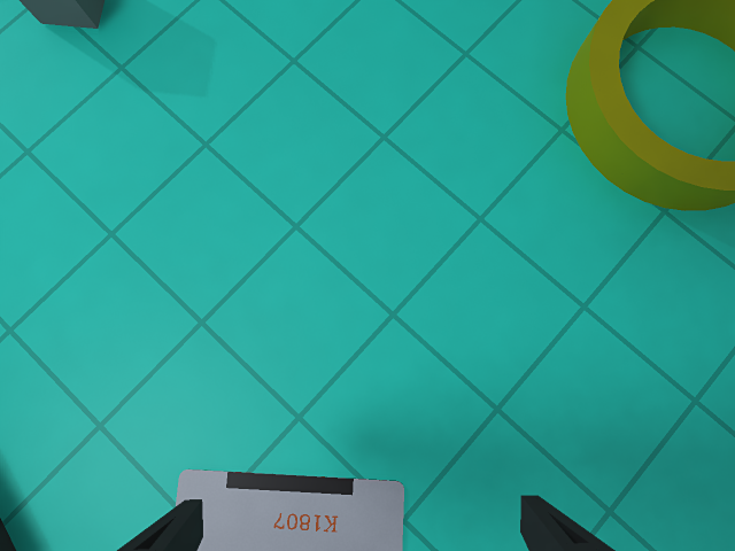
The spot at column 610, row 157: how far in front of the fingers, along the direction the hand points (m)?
0.080m along the approach axis.
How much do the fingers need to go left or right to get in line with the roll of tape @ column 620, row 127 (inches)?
My estimate is 3.9in to the right.
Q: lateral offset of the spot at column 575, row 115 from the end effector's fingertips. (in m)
Should be 0.091m to the right.
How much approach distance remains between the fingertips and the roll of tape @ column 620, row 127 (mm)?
The roll of tape @ column 620, row 127 is 71mm ahead.
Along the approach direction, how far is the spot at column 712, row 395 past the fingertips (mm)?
Around 66mm forward.
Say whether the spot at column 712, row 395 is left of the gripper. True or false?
False.
